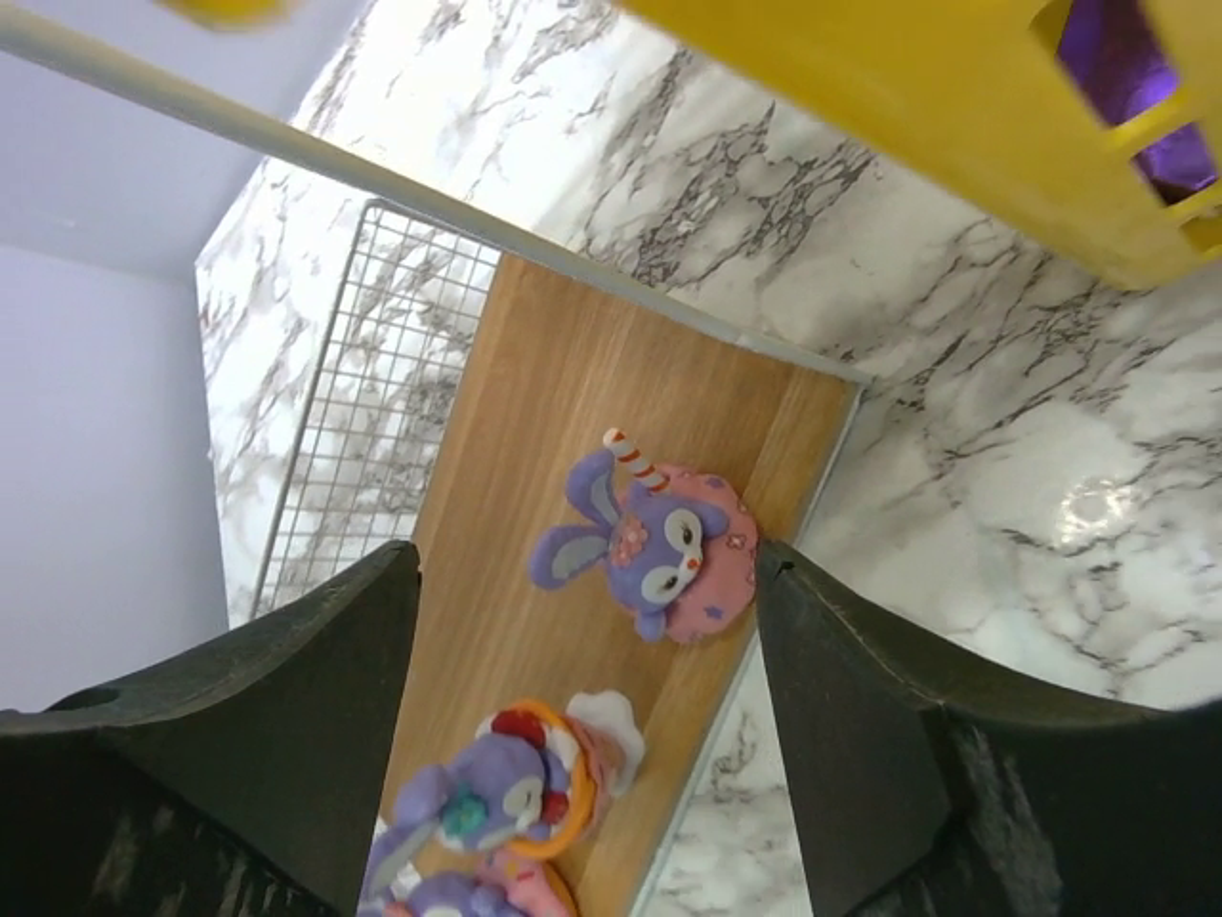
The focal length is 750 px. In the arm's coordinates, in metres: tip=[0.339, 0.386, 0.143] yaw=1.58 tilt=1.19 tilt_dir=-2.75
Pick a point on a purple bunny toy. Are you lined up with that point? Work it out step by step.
Purple bunny toy: at (646, 543)
Spot straight below the gripper: (866, 568)
Gap right in the picture ≈ -0.033 m
Gap up in the picture ≈ 0.007 m
Picture right, in the arm's axes = (cos(yaw), sin(yaw)) = (cos(1.58), sin(1.58)) = (-0.009, 1.000)
Picture up, in the arm's axes = (-sin(yaw), cos(yaw)) = (-1.000, -0.009)
Move = gap right × picture right + gap up × picture up = -0.033 × (-0.009, 1.000) + 0.007 × (-1.000, -0.009) = (-0.007, -0.033) m
Goal = tip + move = (0.339, 0.386) + (-0.007, -0.033) = (0.332, 0.353) m
Distance to move = √((-0.007)² + (-0.033)²) = 0.034 m
Lined up (within 0.02 m)? 0.034 ≥ 0.02, so no
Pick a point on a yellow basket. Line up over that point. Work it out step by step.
Yellow basket: at (957, 86)
Spot straight below the gripper: (866, 568)
Gap right in the picture ≈ 0.085 m
Gap up in the picture ≈ 0.047 m
Picture right, in the arm's axes = (cos(yaw), sin(yaw)) = (cos(1.58), sin(1.58)) = (-0.009, 1.000)
Picture up, in the arm's axes = (-sin(yaw), cos(yaw)) = (-1.000, -0.009)
Move = gap right × picture right + gap up × picture up = 0.085 × (-0.009, 1.000) + 0.047 × (-1.000, -0.009) = (-0.048, 0.085) m
Goal = tip + move = (0.339, 0.386) + (-0.048, 0.085) = (0.291, 0.471) m
Distance to move = √((-0.048)² + 0.085²) = 0.098 m
Lined up before the move (within 0.02 m)? 0.098 ≥ 0.02, so no
